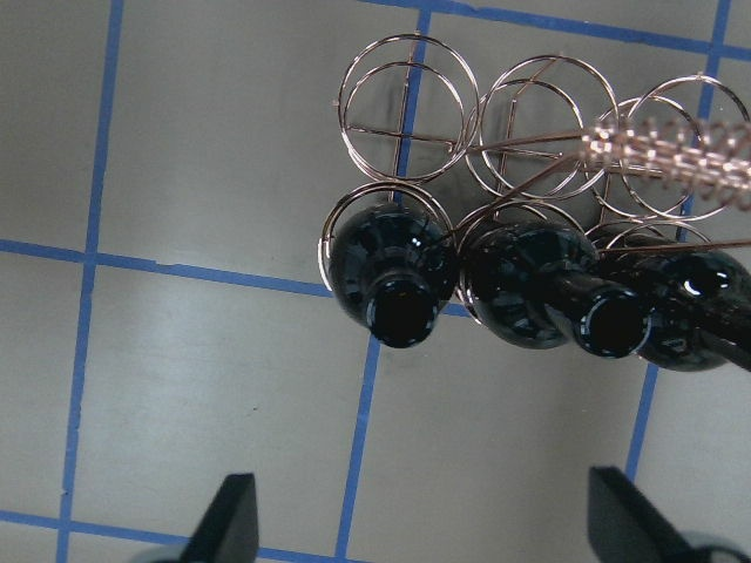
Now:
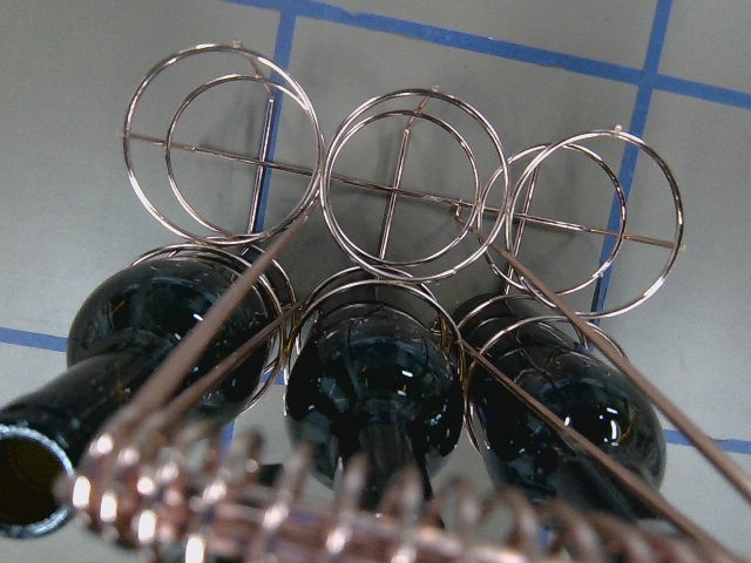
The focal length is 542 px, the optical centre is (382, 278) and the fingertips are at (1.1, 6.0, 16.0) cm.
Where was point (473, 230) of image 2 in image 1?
[581, 169]
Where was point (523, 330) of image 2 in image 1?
[636, 229]
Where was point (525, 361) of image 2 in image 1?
[638, 256]
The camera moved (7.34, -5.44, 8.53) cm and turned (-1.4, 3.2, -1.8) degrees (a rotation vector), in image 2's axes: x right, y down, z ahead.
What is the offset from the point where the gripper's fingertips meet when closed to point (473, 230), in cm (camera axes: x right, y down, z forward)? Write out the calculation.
Match in image 1: (581, 169)
Lens distortion: small
Without the rotation = (581, 169) rotated by (1.4, -3.2, 1.8) degrees = (552, 163)
Shift in x = 552 - 473 = 79 px
Pixels from centre = 552 - 382 = 170 px
Depth = (focal length * move right - pixels from centre * move ahead) / shift = (542 * 7.34 - 170 * 8.53) / 79 = (3978.28 - 1450.1) / 79 = 2528.18 / 79 = 32.0 cm
Right of the camera = (x - centre x) * depth / focal length = (473 - 382) * 32.0 / 542 = 5.4 cm
Down from the camera = (y - centre y) * depth / focal length = (230 - 278) * 32.0 / 542 = -2.8 cm
Offset = (right, down, depth) - fingertips = (5.4, -2.8, 32.0) - (1.1, 6.0, 16.0) = (4.3, -8.8, 16.0) cm
Between the fingers? no
